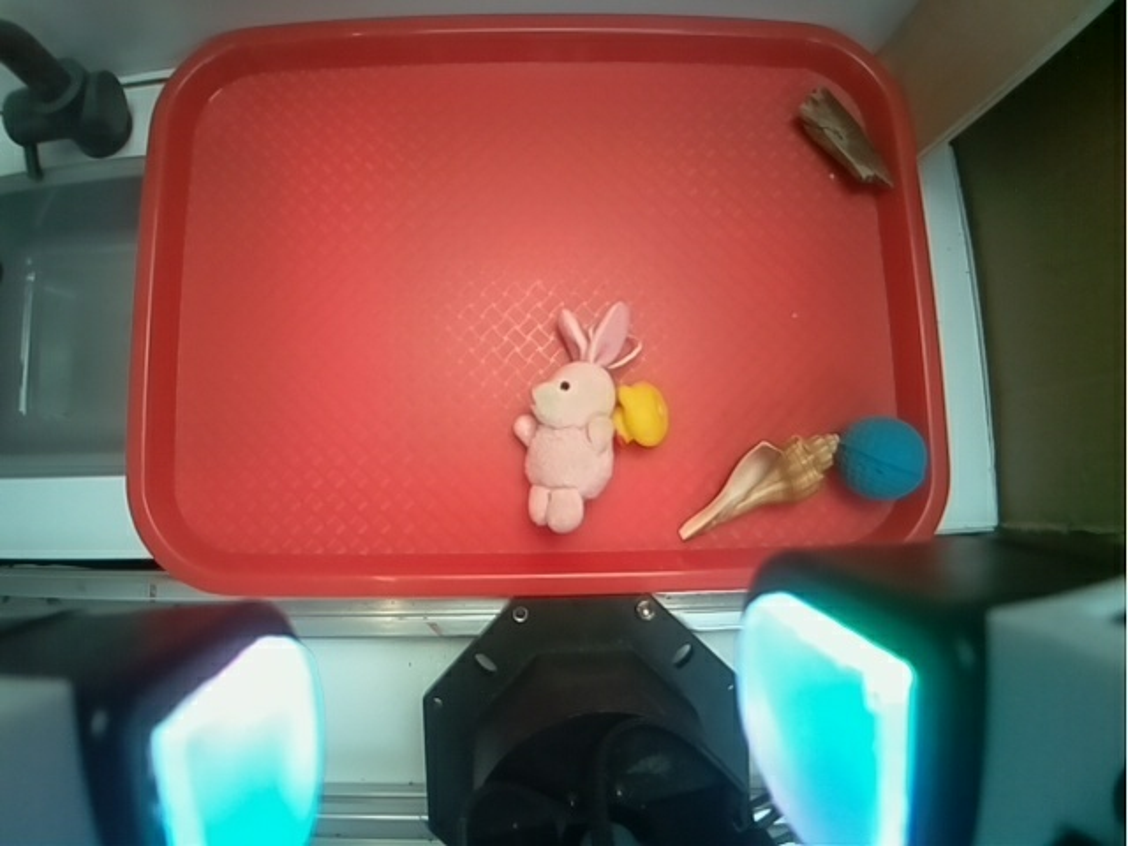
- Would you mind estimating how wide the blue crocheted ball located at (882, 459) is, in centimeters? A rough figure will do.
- 5 cm.
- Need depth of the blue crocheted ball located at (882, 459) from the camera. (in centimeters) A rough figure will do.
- 29 cm.
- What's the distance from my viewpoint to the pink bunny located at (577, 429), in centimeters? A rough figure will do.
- 30 cm.
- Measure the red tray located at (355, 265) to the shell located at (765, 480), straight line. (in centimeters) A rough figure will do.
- 25 cm.
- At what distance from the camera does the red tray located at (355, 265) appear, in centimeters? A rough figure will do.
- 33 cm.
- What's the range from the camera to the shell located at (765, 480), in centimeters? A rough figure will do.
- 30 cm.
